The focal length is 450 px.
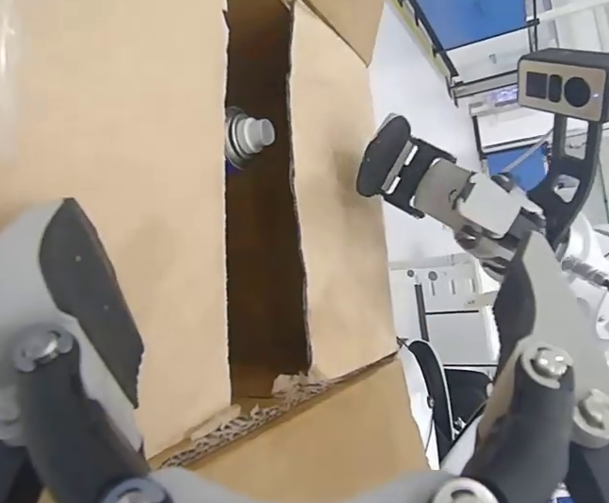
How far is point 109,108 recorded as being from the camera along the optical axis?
13.9 cm

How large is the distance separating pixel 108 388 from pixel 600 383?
91mm

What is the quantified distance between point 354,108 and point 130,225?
234 mm

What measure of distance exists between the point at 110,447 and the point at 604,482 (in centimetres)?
8.0

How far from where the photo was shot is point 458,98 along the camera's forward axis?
18.658 ft

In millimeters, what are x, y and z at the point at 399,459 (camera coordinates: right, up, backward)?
(59, -128, -288)

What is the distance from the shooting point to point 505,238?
0.912ft

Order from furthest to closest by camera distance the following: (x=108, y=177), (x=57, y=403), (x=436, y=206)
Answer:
(x=436, y=206), (x=108, y=177), (x=57, y=403)

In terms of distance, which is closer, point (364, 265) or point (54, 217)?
point (54, 217)

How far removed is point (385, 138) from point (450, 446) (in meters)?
1.960

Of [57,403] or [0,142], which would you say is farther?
[0,142]

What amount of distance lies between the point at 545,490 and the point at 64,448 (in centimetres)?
7.2

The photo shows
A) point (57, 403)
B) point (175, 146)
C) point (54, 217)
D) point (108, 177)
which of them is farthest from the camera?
point (175, 146)

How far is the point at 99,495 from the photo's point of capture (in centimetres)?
6.7

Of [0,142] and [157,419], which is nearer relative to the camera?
[0,142]

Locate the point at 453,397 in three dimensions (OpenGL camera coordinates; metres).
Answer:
(0.735, -0.718, -2.274)

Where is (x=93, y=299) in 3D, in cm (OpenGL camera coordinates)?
(-4.4, -1.0, -9.5)

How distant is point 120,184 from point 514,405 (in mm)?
124

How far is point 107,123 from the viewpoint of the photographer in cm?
13.9

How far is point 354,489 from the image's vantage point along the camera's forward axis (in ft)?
0.766

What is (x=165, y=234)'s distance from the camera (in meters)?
0.160

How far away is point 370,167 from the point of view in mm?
306

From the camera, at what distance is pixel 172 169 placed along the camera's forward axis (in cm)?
16.4
